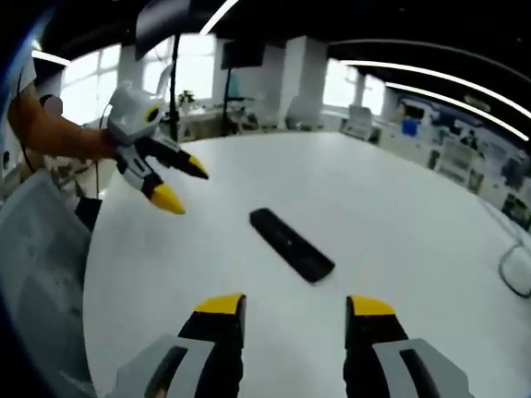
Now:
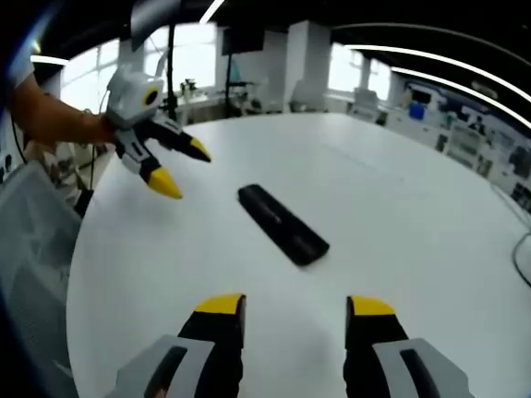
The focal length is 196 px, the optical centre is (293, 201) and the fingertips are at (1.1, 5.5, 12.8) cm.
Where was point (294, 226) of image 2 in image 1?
[302, 247]
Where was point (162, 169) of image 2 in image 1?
[164, 185]
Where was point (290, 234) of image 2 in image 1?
[300, 255]
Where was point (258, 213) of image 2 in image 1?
[270, 236]
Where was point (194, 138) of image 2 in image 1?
[192, 156]
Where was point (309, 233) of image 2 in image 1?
[316, 253]
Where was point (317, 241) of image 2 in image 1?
[323, 260]
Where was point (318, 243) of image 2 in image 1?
[324, 262]
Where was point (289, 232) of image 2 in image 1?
[299, 253]
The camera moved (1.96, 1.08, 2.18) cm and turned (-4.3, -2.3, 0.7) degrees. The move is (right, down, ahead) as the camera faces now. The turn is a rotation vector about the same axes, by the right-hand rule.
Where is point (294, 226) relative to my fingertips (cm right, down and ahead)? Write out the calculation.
In image 1: (302, 247)
Lens distortion: small
Corrected for the turn = (302, 247) rotated by (4.3, 2.3, -0.7) degrees = (310, 232)
Disparity in x = 310 - 294 = 16 px
Pixels from centre = 310 - 293 = 17 px
Depth = (focal length × move right - pixels from centre × move ahead) / disparity = (196 × 1.96 - 17 × 2.18) / 16 = (384.16 - 37.06) / 16 = 347.1 / 16 = 21.7 cm
Right of the camera = (x - centre x) × depth / focal length = (294 - 293) × 21.7 / 196 = 0.1 cm
Down from the camera = (y - centre y) × depth / focal length = (226 - 201) × 21.7 / 196 = 2.8 cm
From the fingertips = (right, down, depth) - fingertips = (0.1, 2.8, 21.7) - (1.1, 5.5, 12.8) = (-1.0, -2.7, 8.9) cm
Between the fingers? no
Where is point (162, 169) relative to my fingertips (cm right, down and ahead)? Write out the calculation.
In image 1: (164, 185)
Lens distortion: too large to triangulate
Depth by eye ≈ 20.2 cm
Right of the camera ≈ -16.5 cm
Down from the camera ≈ -4.1 cm
From the fingertips = (right, down, depth) - fingertips = (-16.5, -4.1, 20.2) - (1.1, 5.5, 12.8) = (-17.6, -9.6, 7.4) cm
Between the fingers? no
